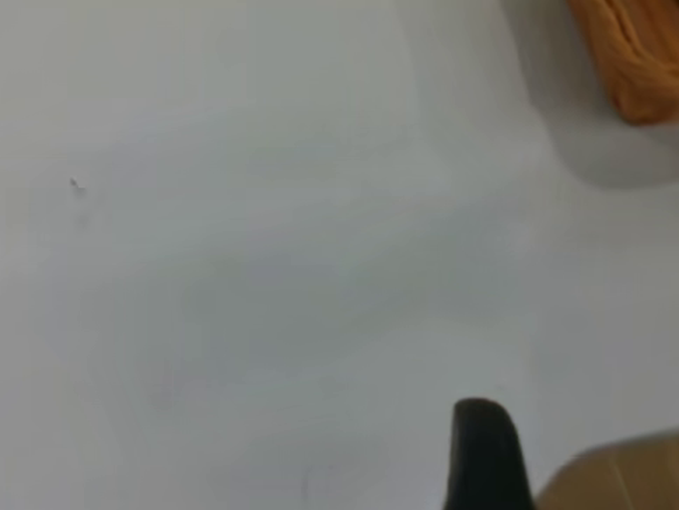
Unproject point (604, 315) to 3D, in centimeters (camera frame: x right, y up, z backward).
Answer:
(13.9, -3.2, -45.2)

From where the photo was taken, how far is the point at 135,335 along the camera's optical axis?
454mm

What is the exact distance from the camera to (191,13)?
0.536 m

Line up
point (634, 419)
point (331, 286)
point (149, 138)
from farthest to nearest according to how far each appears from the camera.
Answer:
point (149, 138)
point (331, 286)
point (634, 419)

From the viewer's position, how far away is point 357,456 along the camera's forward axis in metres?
0.425

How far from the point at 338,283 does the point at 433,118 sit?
0.388ft

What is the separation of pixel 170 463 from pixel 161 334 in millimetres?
68

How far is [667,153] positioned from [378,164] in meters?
0.164

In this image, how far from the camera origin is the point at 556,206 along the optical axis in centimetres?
47.9

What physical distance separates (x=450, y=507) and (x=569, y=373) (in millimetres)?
360

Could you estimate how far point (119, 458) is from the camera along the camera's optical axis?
0.428m

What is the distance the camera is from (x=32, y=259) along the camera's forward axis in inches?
18.61

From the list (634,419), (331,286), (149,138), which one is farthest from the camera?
(149,138)

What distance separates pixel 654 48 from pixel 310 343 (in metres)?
0.265

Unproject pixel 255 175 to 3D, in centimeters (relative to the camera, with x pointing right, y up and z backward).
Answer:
(-4.8, 4.5, -49.1)

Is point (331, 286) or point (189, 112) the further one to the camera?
point (189, 112)

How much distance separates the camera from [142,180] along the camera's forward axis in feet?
1.610

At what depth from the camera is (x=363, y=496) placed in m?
0.417

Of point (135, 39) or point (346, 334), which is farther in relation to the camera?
point (135, 39)

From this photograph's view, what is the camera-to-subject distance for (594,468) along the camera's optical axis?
0.421 meters

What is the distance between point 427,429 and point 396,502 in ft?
1.039

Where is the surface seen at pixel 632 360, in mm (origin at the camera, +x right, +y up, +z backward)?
(151, -55, -442)
